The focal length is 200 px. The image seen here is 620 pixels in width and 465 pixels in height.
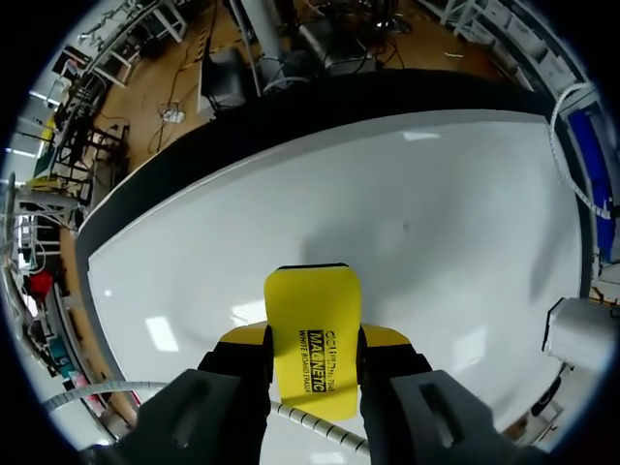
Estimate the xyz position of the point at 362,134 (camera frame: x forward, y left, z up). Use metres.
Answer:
(0.150, -0.039, 0.085)

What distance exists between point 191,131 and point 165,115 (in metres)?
1.56

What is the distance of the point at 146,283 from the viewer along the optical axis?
0.17 m

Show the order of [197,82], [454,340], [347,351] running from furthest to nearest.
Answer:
[197,82] > [454,340] > [347,351]

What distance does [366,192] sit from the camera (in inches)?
5.87

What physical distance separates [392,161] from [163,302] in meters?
0.26

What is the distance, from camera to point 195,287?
0.534 feet

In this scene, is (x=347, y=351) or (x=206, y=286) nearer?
(x=347, y=351)

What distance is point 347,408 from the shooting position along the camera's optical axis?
0.09m

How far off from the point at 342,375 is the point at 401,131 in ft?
0.60

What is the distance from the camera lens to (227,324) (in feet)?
0.52

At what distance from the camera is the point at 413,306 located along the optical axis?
0.14 meters

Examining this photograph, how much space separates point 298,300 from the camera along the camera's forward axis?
95 millimetres

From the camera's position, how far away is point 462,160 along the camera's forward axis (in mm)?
141

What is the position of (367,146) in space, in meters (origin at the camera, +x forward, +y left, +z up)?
(0.149, -0.042, 0.073)

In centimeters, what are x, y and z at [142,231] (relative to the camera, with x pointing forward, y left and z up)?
(17.2, 19.7, 0.7)

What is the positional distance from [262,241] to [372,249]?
85 mm

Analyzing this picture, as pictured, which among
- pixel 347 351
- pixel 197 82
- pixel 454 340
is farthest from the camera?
pixel 197 82

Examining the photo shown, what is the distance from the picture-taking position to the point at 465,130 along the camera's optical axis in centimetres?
14.0

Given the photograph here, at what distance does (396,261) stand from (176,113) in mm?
1652

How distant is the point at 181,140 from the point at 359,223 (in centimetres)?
20.3

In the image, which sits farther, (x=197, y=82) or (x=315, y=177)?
(x=197, y=82)

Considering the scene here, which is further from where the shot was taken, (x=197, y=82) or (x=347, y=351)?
(x=197, y=82)
